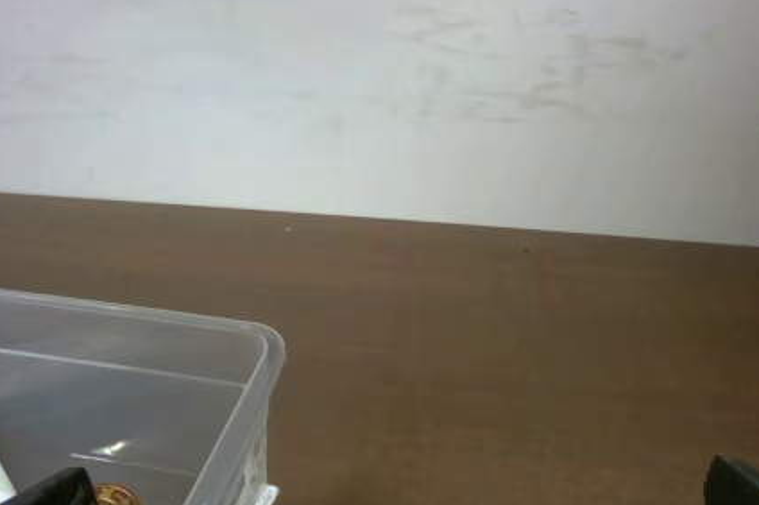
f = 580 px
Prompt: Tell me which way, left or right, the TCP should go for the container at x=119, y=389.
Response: left

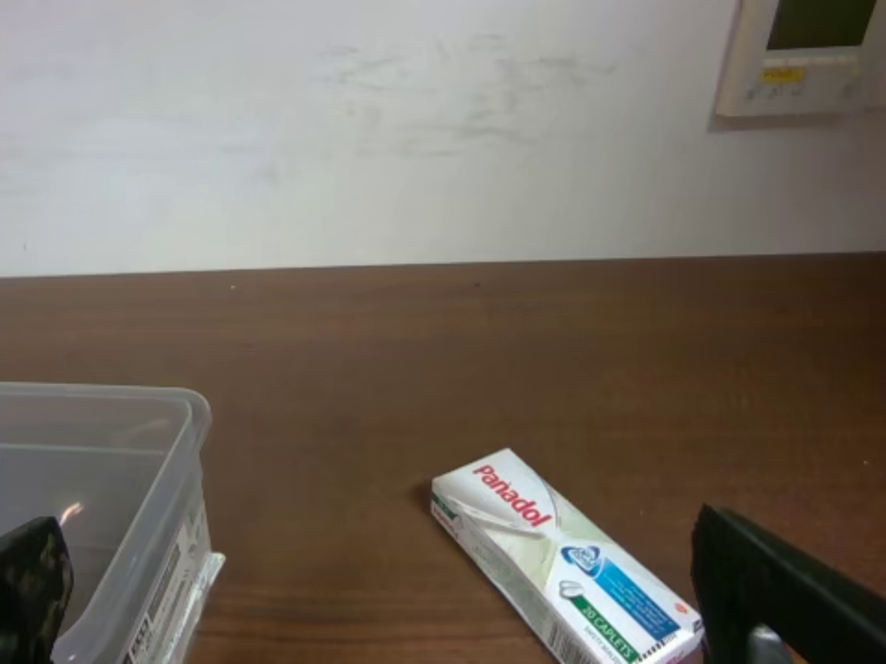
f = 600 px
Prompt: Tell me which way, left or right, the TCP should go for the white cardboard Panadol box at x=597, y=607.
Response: right

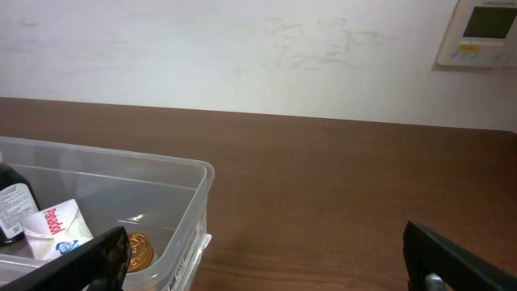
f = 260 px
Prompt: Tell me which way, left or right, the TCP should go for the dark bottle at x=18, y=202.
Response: left

